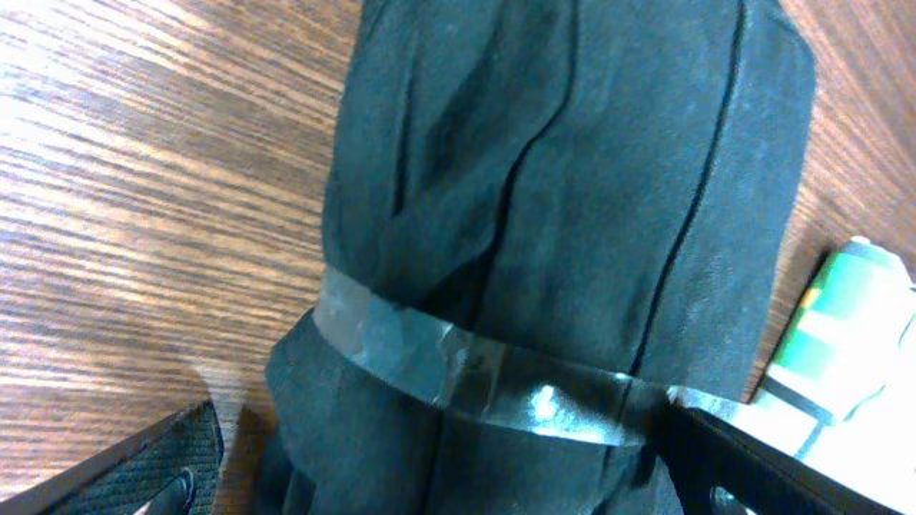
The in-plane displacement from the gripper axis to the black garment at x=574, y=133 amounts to 2.2 cm to the right and 5.6 cm up.
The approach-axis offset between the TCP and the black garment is 1.6 cm.
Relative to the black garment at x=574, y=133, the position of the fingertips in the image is lower.
